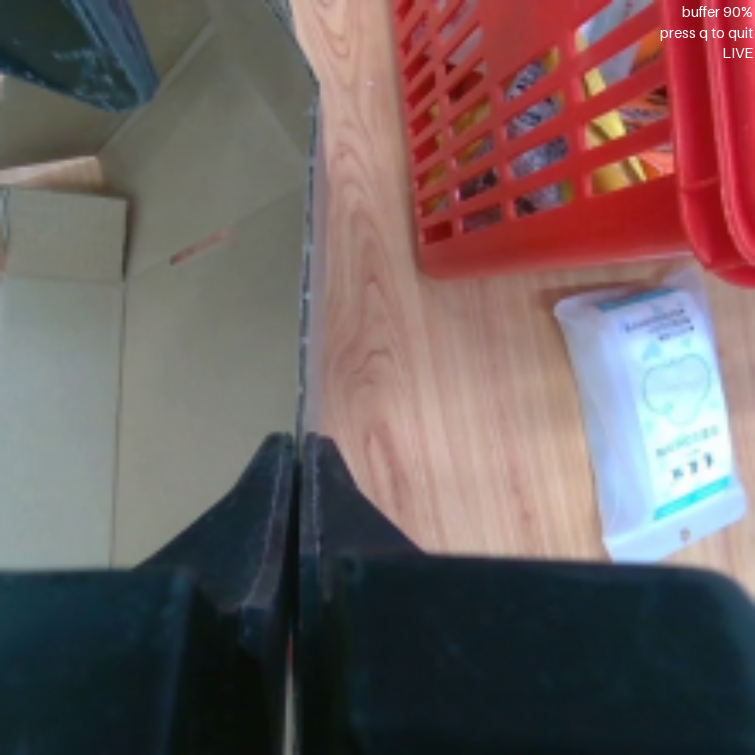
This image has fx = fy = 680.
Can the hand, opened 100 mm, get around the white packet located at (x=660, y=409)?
Yes
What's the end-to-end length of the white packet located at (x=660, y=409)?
Around 161 mm
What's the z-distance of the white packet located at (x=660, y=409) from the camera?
Around 373 mm
